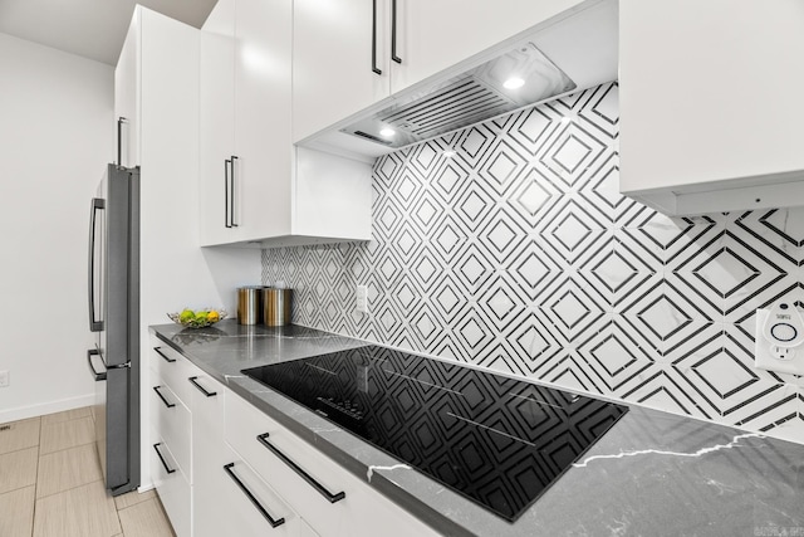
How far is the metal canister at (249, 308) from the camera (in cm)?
220.9
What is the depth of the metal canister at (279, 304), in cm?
214.3
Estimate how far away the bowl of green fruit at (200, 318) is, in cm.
199.7
